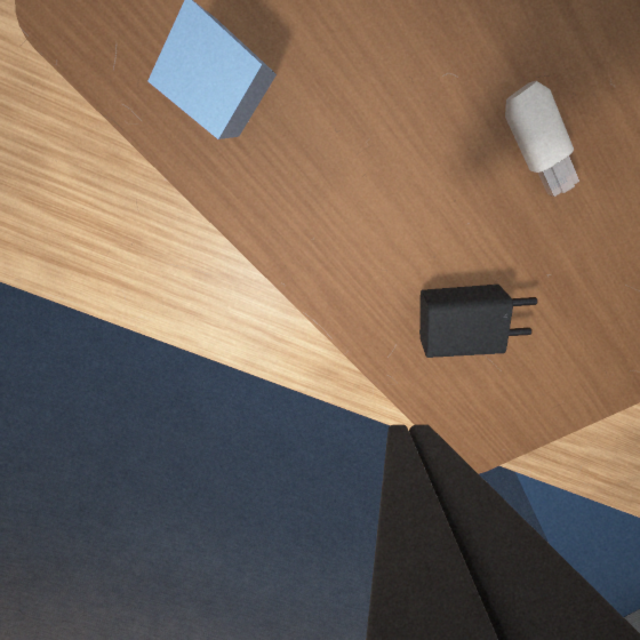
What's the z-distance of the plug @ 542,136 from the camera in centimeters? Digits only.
15.6
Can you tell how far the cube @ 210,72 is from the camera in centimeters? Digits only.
13.8
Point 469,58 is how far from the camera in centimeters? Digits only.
15.6
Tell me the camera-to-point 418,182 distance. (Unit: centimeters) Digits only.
18.2
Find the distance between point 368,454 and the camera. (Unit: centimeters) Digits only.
67.8
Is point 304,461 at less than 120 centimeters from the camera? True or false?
true
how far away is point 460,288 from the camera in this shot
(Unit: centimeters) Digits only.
20.1
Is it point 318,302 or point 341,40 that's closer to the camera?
point 341,40
